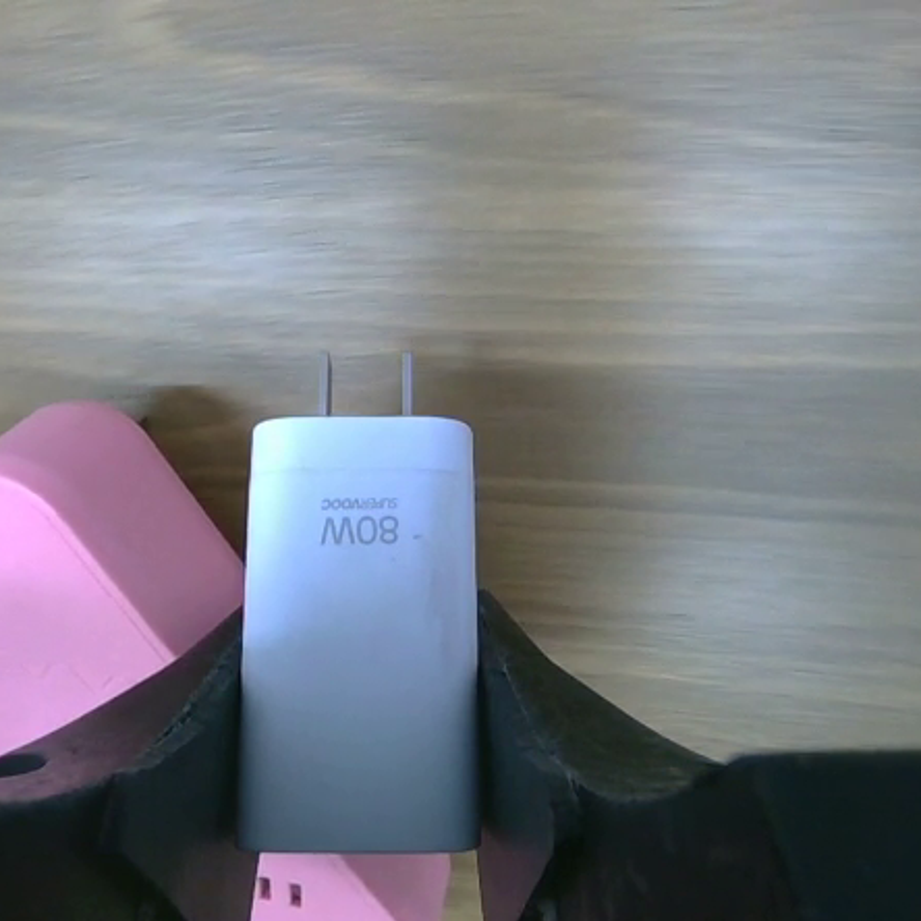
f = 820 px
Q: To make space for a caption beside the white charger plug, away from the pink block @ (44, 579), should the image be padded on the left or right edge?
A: right
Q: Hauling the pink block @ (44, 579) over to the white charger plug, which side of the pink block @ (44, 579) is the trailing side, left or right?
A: left
